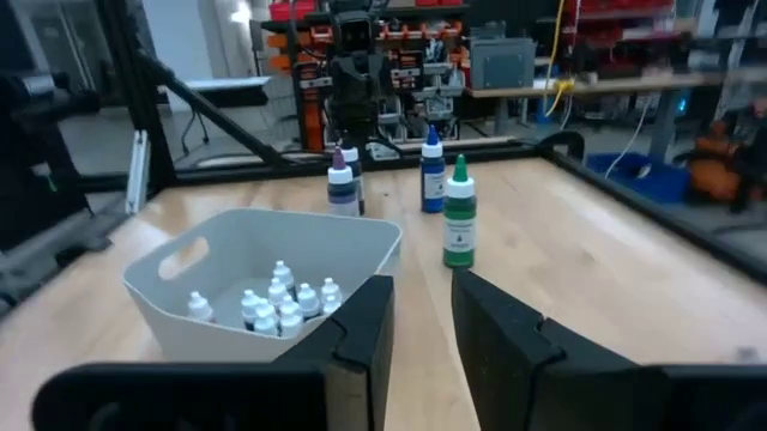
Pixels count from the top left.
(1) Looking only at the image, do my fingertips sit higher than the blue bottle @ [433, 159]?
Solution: no
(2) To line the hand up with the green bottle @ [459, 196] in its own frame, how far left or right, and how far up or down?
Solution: right 6.2 cm, down 5.9 cm
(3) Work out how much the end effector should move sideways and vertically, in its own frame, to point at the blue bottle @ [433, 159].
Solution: right 5.3 cm, down 5.5 cm
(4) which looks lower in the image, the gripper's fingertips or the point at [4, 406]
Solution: the point at [4, 406]
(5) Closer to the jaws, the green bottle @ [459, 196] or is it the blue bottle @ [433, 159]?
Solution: green bottle
